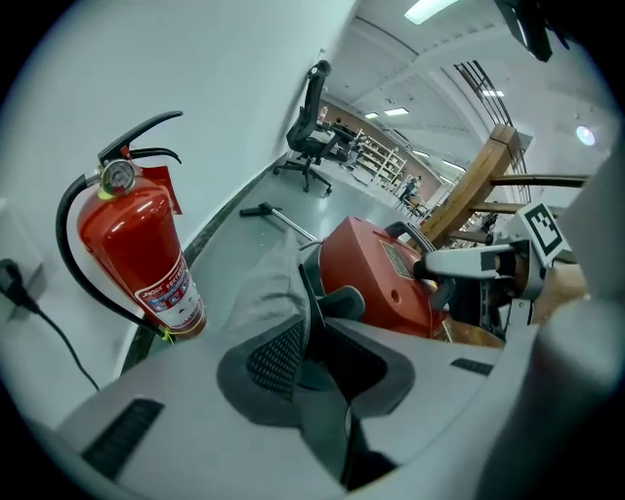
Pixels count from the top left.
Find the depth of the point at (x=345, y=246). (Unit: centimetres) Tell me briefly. 16 centimeters or so.
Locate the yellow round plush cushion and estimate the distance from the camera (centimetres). I can't spot any yellow round plush cushion.
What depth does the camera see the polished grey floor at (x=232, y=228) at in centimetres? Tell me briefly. 66 centimeters from the camera.
